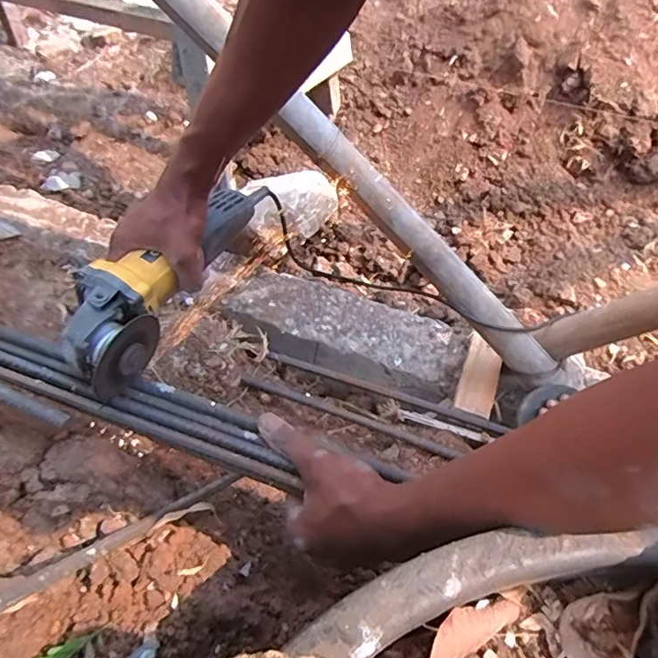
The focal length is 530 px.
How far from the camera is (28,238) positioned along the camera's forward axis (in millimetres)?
1121

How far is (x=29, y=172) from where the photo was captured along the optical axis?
51.22 inches

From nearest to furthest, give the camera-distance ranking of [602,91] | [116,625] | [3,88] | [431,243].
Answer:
[116,625] → [431,243] → [602,91] → [3,88]

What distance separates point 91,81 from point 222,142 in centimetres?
148.4

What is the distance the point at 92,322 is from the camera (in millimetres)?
436

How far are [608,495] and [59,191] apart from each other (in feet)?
4.420

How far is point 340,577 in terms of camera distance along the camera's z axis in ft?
1.586

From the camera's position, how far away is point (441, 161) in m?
1.225

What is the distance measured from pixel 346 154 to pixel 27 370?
18.21 inches

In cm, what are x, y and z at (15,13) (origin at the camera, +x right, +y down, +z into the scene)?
(-106.3, -107.0, 176.4)

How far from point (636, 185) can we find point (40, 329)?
126.6cm

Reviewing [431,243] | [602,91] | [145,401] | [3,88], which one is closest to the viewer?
[145,401]

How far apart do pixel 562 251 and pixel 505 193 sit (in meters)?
0.182

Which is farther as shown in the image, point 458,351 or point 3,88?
point 3,88

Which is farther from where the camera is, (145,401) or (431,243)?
(431,243)

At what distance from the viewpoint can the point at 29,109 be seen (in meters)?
1.492

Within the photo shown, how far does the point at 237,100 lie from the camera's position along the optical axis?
431mm

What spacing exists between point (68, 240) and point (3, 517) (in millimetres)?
818

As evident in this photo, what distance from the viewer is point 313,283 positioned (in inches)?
40.64

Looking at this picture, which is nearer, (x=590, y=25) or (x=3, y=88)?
(x=590, y=25)

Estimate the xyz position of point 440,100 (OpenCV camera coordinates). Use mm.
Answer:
(269, -551, 1245)

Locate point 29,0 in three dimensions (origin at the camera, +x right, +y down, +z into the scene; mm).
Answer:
(-714, -784, 1239)

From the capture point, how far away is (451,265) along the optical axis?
759 mm
